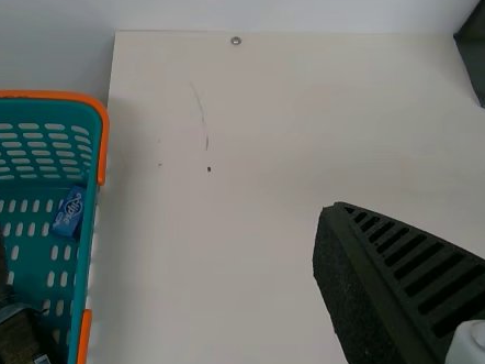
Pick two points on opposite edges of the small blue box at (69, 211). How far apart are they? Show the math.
True span: about 7.6 cm
Edges: (63, 236), (76, 186)
Apparent span = sqrt((76 - 63)^2 + (236 - 186)^2) = 52 px
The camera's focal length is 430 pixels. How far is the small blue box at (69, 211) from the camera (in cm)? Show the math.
Depth = focal length * true span / apparent span = 430 * 7.6 / 52 = 62.8 cm
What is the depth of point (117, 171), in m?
0.508
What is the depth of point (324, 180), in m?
0.499
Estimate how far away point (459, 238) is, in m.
0.465
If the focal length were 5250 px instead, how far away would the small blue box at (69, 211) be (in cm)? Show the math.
Depth = focal length * true span / apparent span = 5250 * 7.6 / 52 = 767.3 cm
